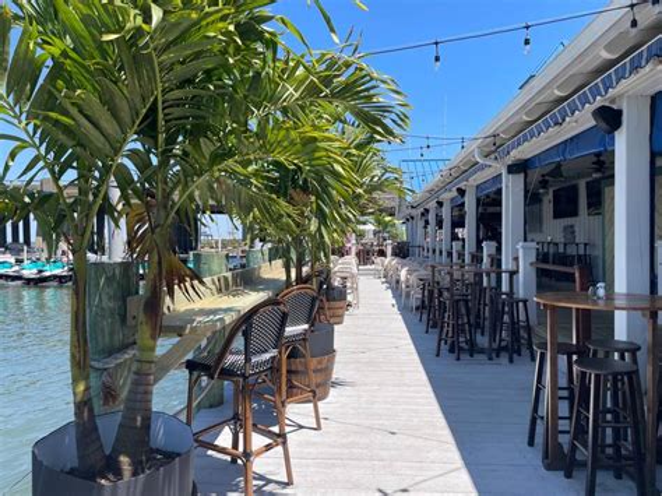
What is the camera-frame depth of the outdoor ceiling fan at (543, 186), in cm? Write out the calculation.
Opposite edges: (544, 174), (542, 195)
Actual size across the line of sight ~ 35.1 cm
Size in the image = sqrt((544 - 542)**2 + (195 - 174)**2) = 21 px
Focal length ~ 560 px
Distance = focal length * actual size / size in the image = 560 * 35.1 / 21 = 936.0 cm
